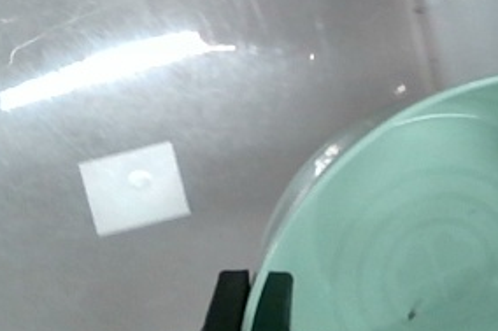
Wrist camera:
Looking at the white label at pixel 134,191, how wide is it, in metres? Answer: About 0.045 metres.
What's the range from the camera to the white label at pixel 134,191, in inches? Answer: The white label at pixel 134,191 sits about 12.7 inches away.
